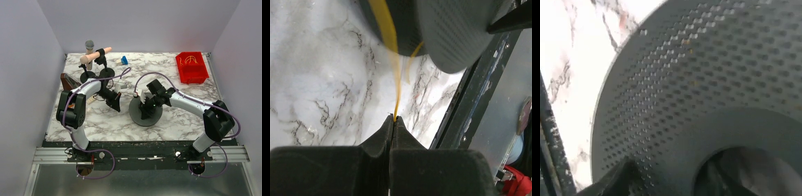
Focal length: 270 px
Relative to the gripper, is the reel at pixel column 769, row 52 on the left? True or false?
False.
The reel at pixel column 769, row 52 — how far ahead of the fingertips along the approach axis? [inches] Spell it out.
One inch.
